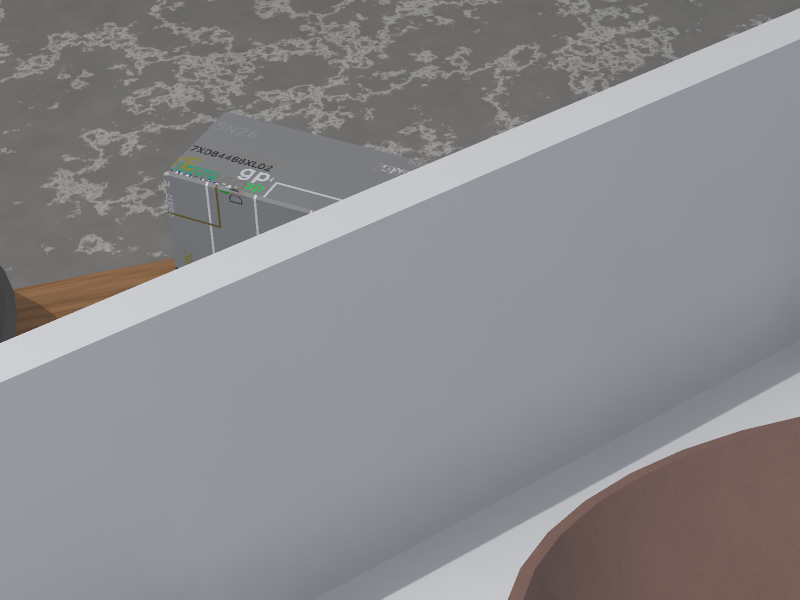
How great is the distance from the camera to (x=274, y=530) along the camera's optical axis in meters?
0.45

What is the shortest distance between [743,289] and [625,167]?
3.26 inches

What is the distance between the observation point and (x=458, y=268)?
1.426 ft

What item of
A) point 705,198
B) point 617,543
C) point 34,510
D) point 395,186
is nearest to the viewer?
point 617,543

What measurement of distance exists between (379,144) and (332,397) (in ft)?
5.12

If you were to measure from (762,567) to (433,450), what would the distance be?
113mm

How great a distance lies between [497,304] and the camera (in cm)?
45.1

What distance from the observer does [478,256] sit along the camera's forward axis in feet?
1.43

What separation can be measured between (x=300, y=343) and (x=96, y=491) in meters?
0.06

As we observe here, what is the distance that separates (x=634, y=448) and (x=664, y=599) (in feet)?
0.48

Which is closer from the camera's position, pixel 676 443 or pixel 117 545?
pixel 117 545

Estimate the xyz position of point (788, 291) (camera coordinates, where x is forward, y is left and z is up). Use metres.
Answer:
(0.531, -0.119, 0.003)

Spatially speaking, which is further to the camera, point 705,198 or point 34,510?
point 705,198

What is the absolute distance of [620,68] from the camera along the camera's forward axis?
2096 millimetres

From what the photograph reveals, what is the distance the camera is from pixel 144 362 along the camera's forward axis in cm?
38.8

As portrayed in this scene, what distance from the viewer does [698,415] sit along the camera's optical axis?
525 millimetres

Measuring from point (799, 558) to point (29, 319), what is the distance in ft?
0.94

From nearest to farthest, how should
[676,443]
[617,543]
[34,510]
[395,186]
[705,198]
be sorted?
[617,543] < [34,510] < [395,186] < [705,198] < [676,443]

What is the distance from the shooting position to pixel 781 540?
386mm

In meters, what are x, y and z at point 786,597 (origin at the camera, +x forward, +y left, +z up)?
(0.379, -0.084, -0.065)

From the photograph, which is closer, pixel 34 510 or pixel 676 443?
pixel 34 510

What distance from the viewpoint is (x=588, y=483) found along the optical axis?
1.652 feet

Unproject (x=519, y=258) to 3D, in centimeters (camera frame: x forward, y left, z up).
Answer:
(44.7, -3.1, 1.1)
